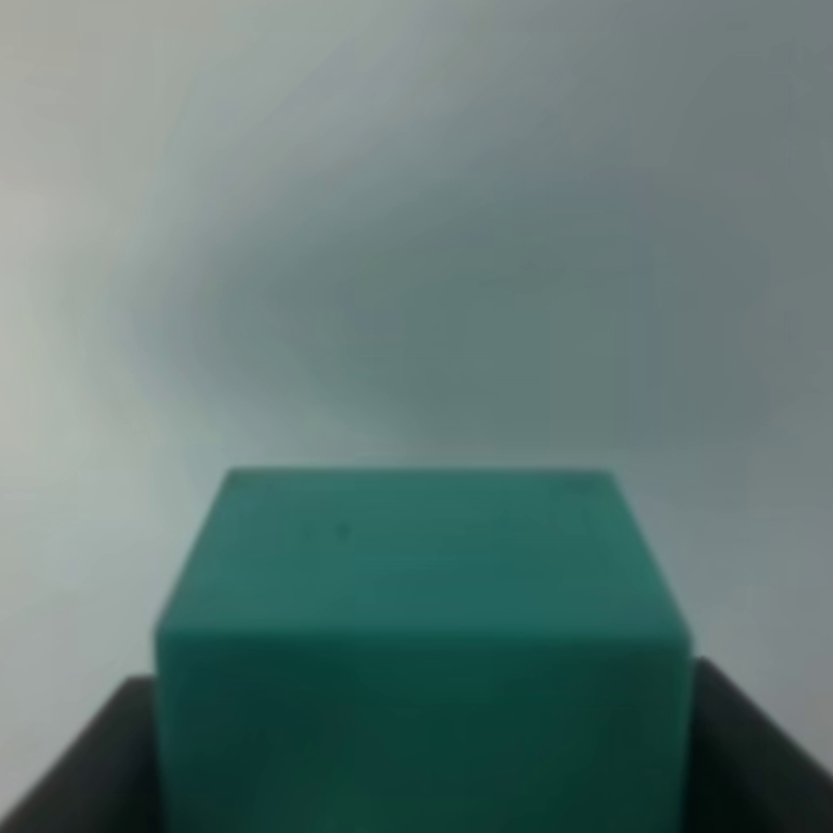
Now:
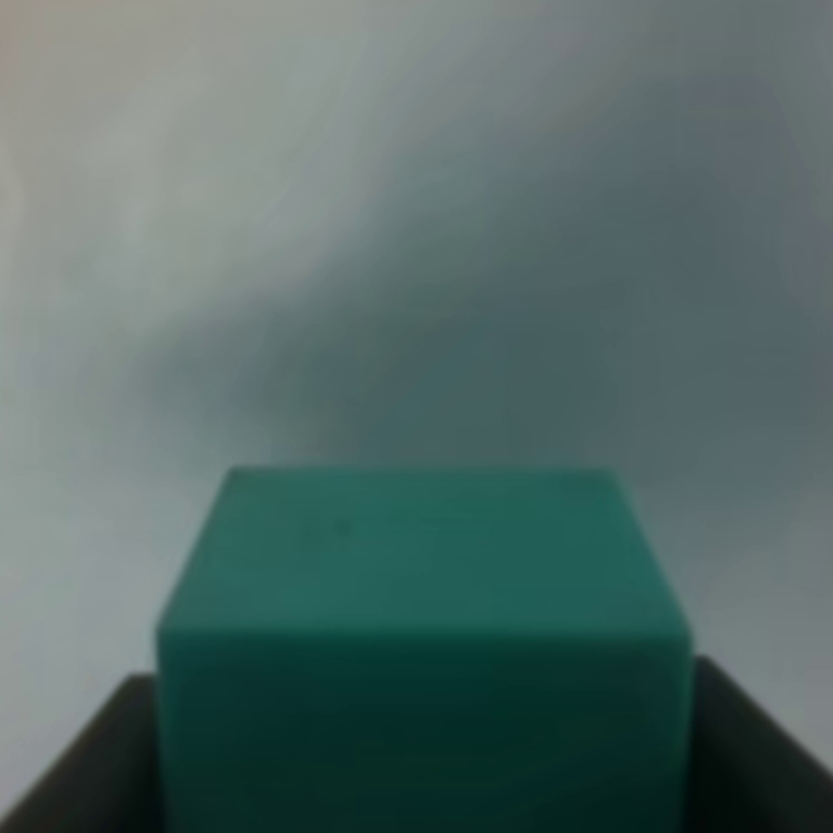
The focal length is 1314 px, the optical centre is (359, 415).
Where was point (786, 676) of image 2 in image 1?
out of view
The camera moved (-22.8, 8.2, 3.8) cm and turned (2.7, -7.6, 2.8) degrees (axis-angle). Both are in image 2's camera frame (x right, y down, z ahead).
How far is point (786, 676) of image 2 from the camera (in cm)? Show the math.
Match in image 1: out of view, so can't triangulate
Depth ≈ 21.6 cm
